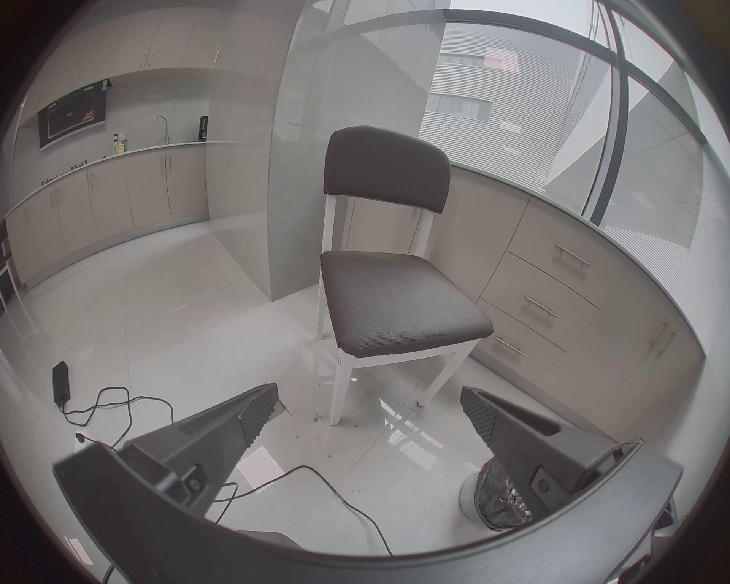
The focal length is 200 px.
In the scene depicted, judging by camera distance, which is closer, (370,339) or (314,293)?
(370,339)

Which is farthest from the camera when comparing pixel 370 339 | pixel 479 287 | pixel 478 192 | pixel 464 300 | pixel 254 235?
pixel 254 235

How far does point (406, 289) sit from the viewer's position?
46.1 centimetres

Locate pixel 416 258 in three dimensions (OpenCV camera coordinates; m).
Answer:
(0.172, -0.113, 0.649)

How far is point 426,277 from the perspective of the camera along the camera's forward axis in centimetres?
54.0

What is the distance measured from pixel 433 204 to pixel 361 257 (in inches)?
11.53

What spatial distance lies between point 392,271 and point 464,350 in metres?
0.291

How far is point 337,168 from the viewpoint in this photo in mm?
450

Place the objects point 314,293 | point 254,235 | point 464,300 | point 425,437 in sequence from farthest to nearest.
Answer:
1. point 314,293
2. point 254,235
3. point 425,437
4. point 464,300

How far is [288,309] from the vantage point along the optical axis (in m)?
0.947

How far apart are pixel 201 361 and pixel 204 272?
0.666m

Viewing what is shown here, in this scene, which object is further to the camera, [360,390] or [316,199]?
[316,199]

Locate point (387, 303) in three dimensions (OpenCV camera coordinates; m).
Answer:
(0.045, 0.023, 0.401)

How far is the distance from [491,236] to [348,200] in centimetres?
72.6

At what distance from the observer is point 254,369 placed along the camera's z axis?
649 mm

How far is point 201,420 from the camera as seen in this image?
0.160ft

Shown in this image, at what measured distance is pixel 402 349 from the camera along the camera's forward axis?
1.089 feet

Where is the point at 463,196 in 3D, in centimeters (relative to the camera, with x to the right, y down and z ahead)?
(37.8, -36.8, 67.1)

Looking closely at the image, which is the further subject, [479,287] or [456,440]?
[479,287]

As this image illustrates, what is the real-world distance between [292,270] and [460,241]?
2.612 feet

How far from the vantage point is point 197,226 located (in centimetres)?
148.8

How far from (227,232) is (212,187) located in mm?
428

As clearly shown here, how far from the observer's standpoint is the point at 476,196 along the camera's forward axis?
63.9 centimetres
